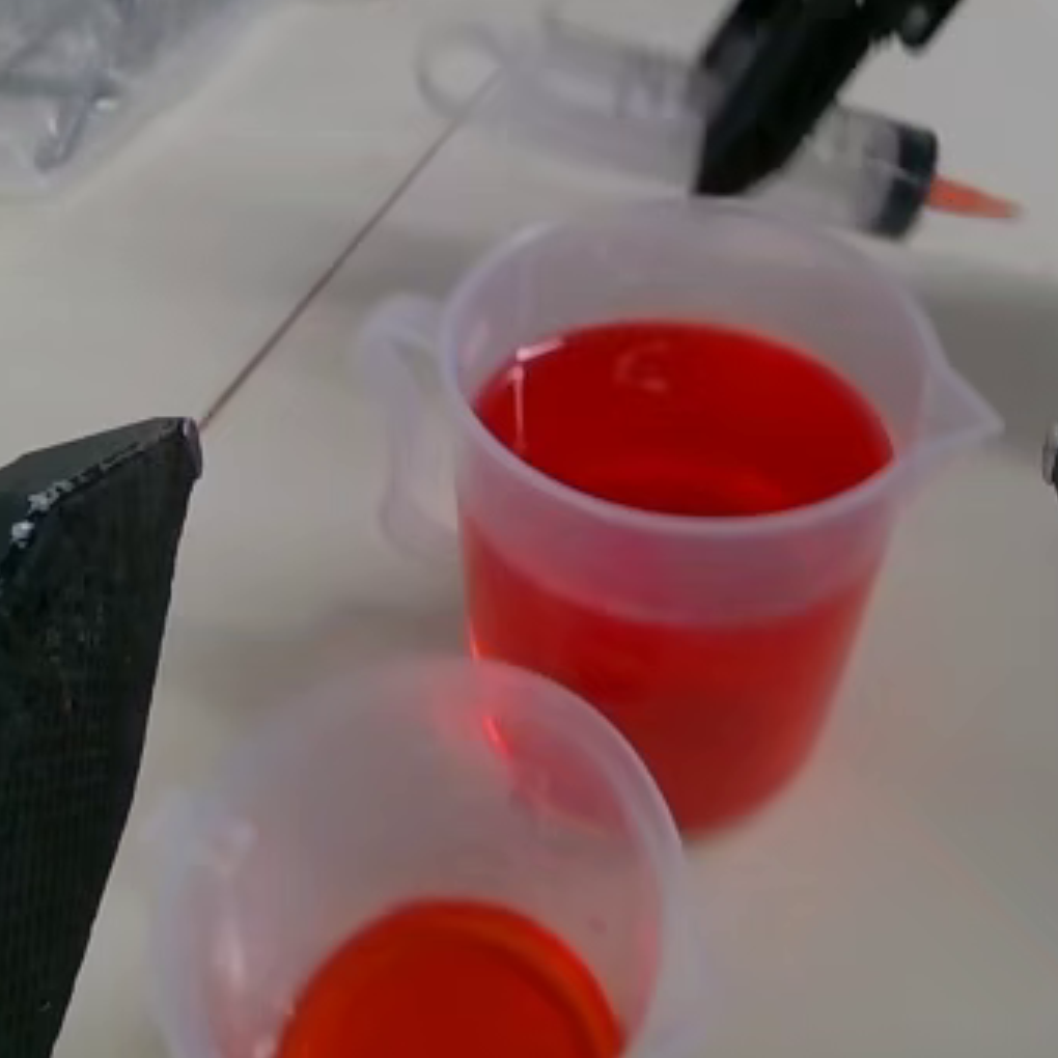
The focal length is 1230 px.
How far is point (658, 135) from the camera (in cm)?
33.2
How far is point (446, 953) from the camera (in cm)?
21.6
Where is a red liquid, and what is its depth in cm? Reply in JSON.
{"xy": [449, 1006], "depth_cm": 21.1}
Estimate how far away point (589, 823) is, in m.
0.194
